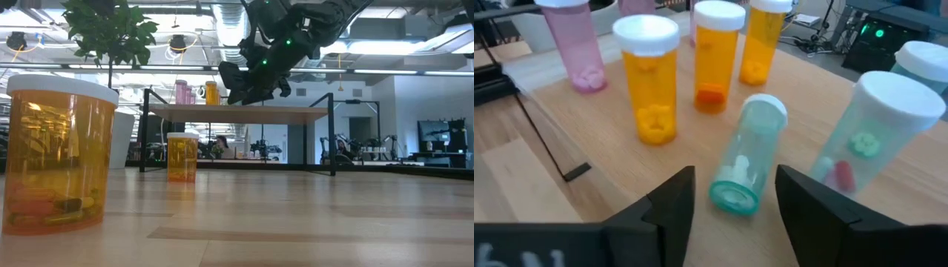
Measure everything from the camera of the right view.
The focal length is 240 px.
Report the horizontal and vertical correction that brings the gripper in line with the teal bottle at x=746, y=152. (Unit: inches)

The move is 0.2 in to the right and 0.4 in up.

